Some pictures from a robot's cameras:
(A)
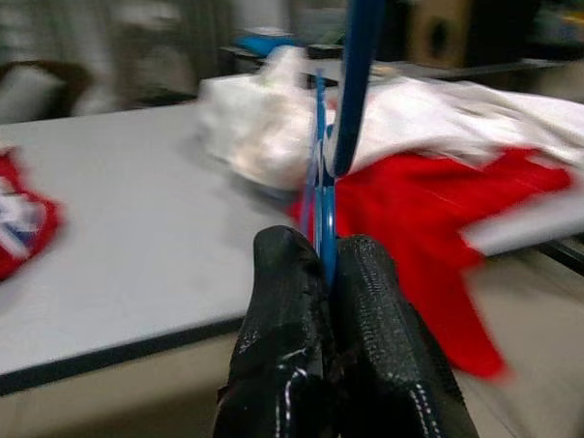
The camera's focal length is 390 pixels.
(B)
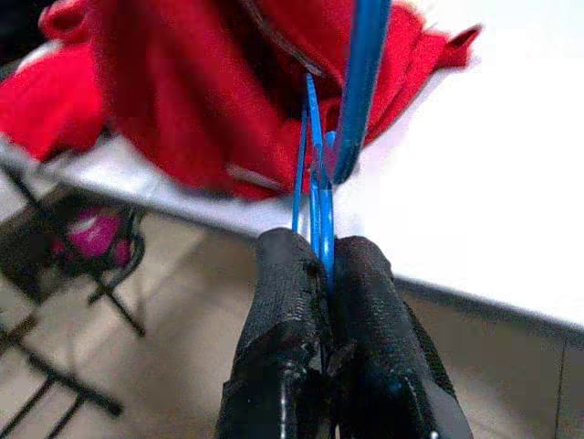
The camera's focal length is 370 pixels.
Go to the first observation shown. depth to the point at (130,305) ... 27.3 centimeters
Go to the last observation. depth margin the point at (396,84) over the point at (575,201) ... 9.7 centimeters
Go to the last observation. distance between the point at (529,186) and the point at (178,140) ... 22.2 centimeters
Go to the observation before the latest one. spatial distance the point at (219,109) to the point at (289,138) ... 14.2 centimeters
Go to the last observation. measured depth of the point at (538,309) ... 16.7 centimeters
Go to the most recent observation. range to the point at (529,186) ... 22.4 centimeters
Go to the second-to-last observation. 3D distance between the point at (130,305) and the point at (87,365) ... 4.7 centimeters
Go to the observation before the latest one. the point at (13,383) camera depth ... 22.6 centimeters
